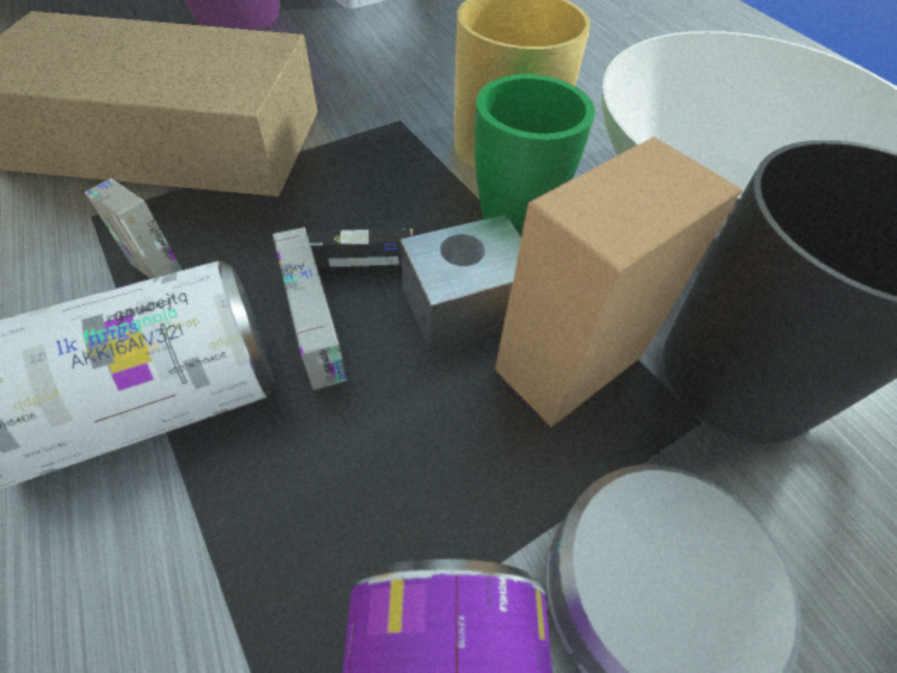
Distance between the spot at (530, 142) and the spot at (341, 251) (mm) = 122 millimeters
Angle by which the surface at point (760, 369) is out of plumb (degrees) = 3°
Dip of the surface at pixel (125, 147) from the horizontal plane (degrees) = 90°
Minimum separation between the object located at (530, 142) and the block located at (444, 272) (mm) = 13 millimeters
